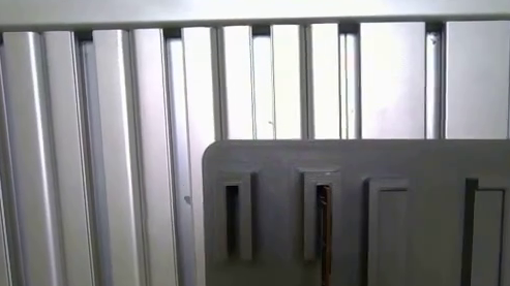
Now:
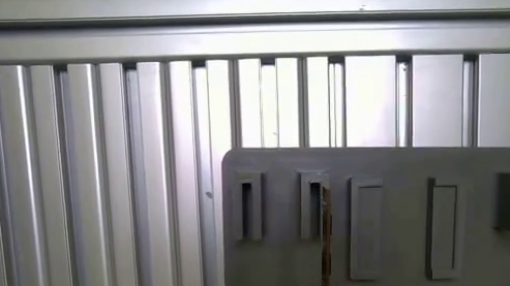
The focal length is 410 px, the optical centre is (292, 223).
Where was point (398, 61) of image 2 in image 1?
[428, 30]
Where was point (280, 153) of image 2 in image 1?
[277, 146]
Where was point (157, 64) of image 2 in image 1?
[119, 32]
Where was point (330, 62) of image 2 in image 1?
[341, 31]
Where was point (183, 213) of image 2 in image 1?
[154, 223]
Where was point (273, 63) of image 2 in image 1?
[268, 32]
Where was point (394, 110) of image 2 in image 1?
[423, 93]
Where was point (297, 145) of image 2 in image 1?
[299, 136]
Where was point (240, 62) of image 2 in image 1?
[226, 30]
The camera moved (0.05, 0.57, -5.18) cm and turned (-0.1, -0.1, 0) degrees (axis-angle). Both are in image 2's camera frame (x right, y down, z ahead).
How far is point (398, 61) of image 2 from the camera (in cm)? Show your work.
Match in image 1: (428, 30)
Lens distortion: small
With the camera's turn undone = (428, 30) rotated by (0.1, 0.1, 0) degrees = (429, 29)
Parallax in y = 29 − 61 = -32 px
Pixels from centre = 29 − 223 = -194 px
Depth = (focal length × move down − pixels from centre × move ahead) ÷ parallax = (410 × 0.57 − (-194) × (-5.18)) ÷ (-32) = (233.7 − 1004.92) ÷ (-32) = -771.22 ÷ (-32) = 24.1 cm
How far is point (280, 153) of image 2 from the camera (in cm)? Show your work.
Match in image 1: (277, 146)
Lens distortion: small
With the camera's turn undone = (277, 146) rotated by (0.1, 0.1, 0) degrees = (278, 145)
Parallax in y = 145 − 153 = -8 px, too small to triangulate
Depth ≈ 23.1 cm
